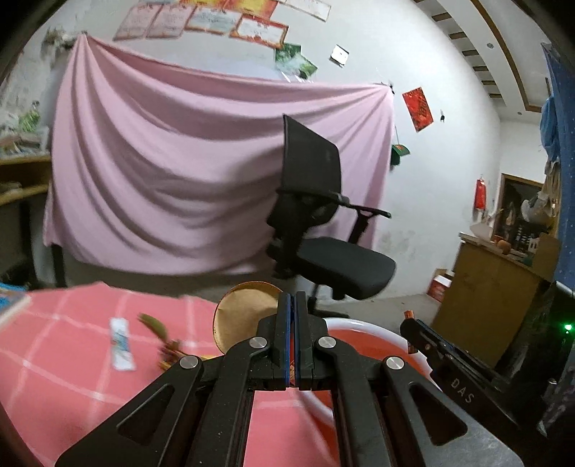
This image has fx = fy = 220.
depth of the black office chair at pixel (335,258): 743 millimeters.
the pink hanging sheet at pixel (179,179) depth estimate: 811 millimeters.
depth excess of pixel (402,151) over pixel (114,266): 426 millimeters.
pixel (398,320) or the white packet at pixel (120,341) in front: The white packet at pixel (120,341).
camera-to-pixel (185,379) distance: 55 millimeters.
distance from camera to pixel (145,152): 715 millimeters.
